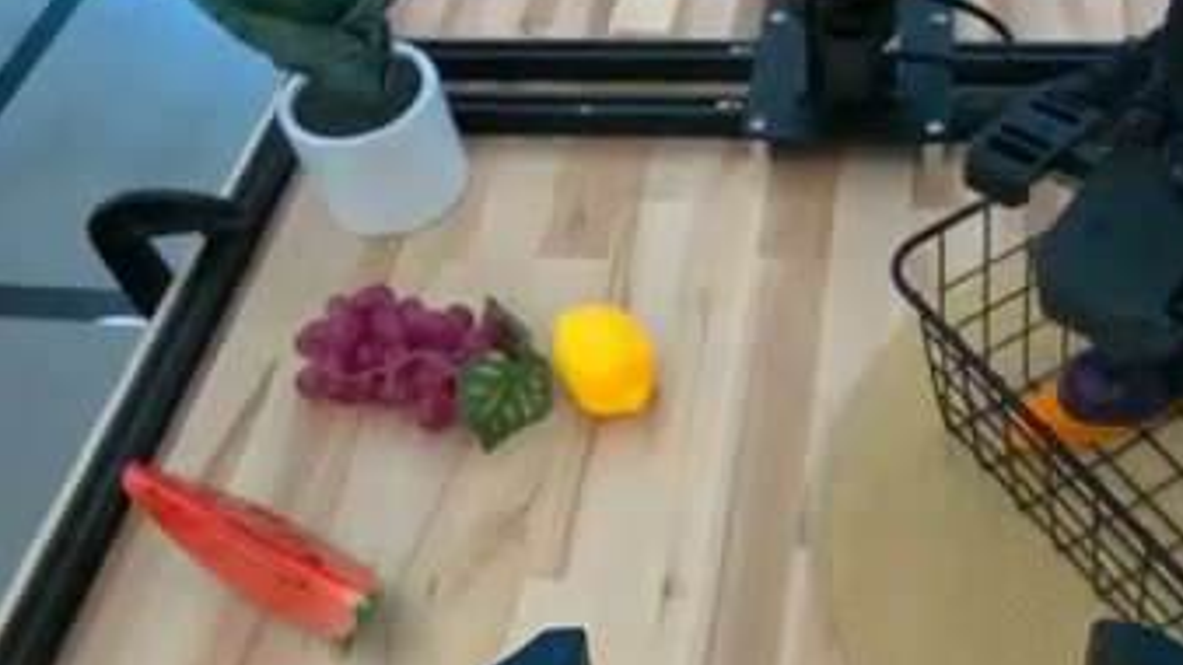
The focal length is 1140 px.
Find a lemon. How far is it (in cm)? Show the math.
Position in the image: (600, 344)
Opposite edges: (605, 306), (605, 414)
Size in the image = 414 - 306 = 108 px
Actual size ≈ 5.7 cm
Depth = focal length * actual size / size in the image = 1140 * 5.7 / 108 = 60.2 cm
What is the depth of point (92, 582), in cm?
58.5
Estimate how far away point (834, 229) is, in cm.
67.9
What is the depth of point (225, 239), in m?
0.701
